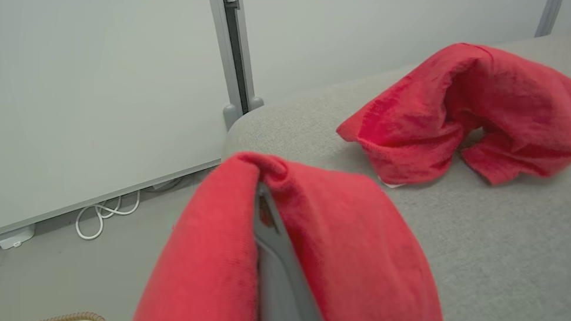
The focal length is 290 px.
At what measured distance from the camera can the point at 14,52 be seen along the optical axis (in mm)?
526

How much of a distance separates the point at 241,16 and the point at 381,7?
393 millimetres

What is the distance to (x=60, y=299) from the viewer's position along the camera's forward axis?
0.585m

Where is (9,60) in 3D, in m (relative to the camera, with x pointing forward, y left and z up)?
(0.527, 0.580, 0.215)

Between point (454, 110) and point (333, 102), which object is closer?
point (454, 110)

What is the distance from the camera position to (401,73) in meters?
0.540

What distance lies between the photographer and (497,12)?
99.1 centimetres

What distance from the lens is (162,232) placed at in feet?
2.430

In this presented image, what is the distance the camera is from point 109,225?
77.4cm

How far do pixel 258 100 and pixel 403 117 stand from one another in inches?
23.32

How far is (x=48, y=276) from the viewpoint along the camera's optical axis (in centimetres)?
63.7

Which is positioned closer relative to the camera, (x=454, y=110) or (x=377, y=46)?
(x=454, y=110)

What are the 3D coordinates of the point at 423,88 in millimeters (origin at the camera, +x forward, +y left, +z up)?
(265, -118, 62)

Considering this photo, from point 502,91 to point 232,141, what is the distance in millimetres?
342

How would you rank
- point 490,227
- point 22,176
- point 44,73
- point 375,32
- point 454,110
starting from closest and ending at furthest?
point 490,227, point 454,110, point 44,73, point 22,176, point 375,32

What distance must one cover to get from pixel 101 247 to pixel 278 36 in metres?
0.735

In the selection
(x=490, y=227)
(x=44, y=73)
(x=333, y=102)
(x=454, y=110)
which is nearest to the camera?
(x=490, y=227)

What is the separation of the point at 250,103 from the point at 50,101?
0.492 m

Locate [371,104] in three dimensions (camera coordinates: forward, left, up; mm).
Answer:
(296, -83, 54)

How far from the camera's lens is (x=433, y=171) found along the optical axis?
27.9 centimetres

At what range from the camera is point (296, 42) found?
78.3cm

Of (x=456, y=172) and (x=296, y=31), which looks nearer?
(x=456, y=172)

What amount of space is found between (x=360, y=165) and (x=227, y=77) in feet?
1.769
